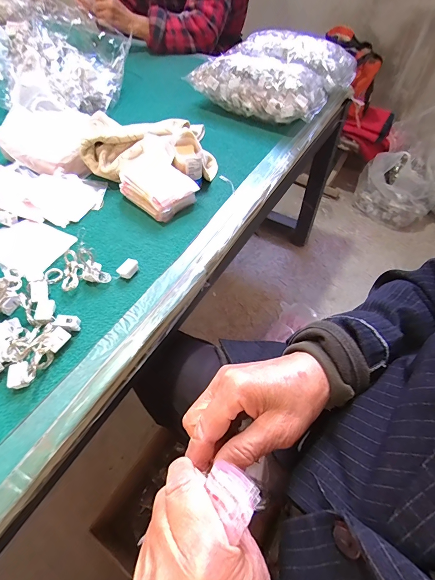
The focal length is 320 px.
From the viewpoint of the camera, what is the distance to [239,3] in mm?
1122

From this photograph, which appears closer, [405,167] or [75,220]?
[75,220]

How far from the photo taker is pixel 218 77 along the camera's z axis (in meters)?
0.703

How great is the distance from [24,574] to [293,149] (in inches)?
42.26

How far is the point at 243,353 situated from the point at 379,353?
0.850ft

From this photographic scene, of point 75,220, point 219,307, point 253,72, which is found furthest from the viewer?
point 219,307

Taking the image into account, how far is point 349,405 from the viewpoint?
0.246 metres

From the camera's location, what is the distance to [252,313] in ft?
3.615

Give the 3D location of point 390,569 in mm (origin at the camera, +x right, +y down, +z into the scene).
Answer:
(84, 136, 155)

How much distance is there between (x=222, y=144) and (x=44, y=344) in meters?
0.528

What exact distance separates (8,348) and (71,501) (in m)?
0.600

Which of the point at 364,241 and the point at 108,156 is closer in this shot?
the point at 108,156

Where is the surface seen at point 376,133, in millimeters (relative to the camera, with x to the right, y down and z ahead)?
(645, -636, 1289)

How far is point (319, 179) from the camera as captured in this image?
1.079 metres

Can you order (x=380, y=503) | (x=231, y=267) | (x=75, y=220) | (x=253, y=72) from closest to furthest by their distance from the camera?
(x=380, y=503)
(x=75, y=220)
(x=253, y=72)
(x=231, y=267)

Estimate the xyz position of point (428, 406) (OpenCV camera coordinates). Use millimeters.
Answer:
(118, 65, 178)

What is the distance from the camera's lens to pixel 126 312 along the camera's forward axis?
16.60 inches

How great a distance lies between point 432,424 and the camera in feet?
0.570

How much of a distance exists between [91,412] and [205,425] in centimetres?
18.5

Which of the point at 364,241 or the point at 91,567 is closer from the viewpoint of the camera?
the point at 91,567

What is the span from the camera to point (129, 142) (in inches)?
22.39

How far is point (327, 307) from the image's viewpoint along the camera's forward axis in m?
1.113

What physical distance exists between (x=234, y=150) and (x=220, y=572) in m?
0.660
